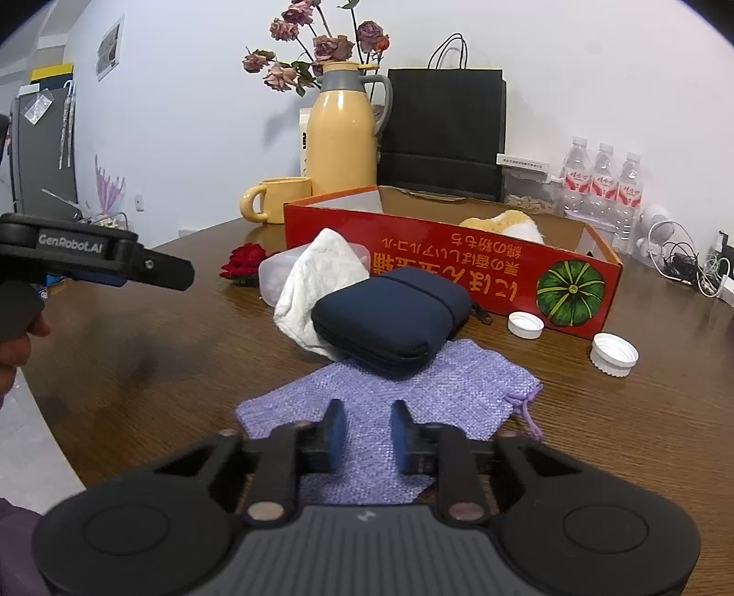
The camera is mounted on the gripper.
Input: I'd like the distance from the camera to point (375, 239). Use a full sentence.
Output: Point (375, 239) appears at a camera distance of 303 millimeters.
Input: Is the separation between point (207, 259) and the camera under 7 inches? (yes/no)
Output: no
